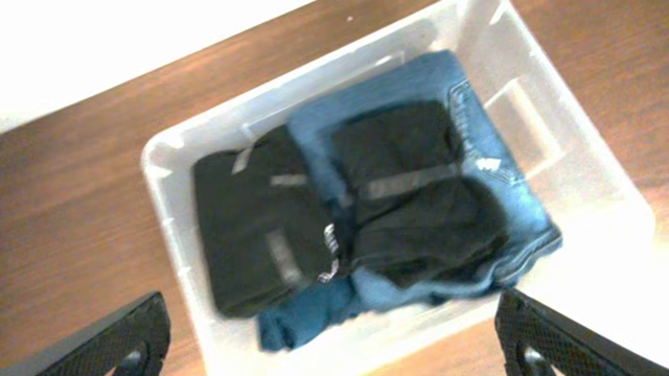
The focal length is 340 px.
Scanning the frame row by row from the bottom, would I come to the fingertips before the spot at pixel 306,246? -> Yes.
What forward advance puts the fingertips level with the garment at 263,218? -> Approx. 18.9 cm.
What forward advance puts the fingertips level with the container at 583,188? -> Approx. 22.4 cm.
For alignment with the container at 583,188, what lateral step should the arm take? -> 24.1 cm right, approximately.
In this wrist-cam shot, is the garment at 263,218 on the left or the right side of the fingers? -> Confirmed: left.
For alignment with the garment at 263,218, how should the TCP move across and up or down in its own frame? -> Move the gripper 6.4 cm left and 8.5 cm down.
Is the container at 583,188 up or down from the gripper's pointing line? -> It's down in the gripper's frame.
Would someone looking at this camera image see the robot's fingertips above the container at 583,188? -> No.
